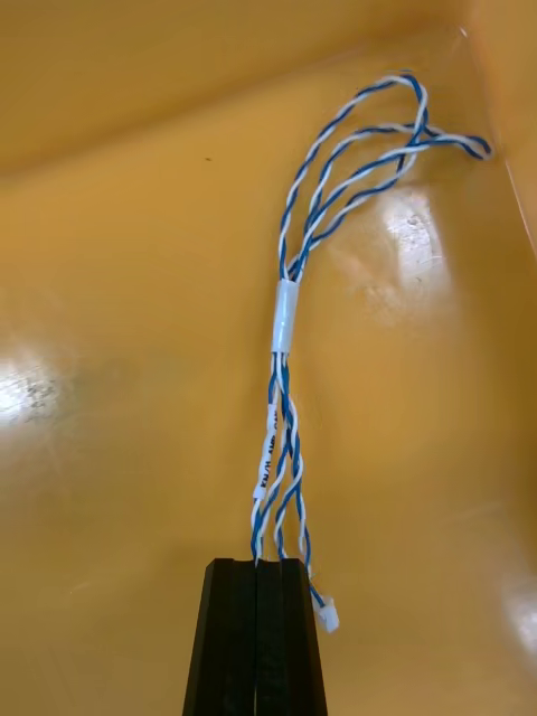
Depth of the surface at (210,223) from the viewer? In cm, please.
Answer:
12.7
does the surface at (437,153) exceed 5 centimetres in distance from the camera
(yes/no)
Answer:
Yes.
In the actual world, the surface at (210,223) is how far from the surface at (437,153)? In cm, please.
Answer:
6.8
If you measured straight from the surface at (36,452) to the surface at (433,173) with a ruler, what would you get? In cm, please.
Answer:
14.2
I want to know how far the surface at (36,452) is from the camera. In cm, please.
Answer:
13.0
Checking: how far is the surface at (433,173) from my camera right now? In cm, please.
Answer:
12.6
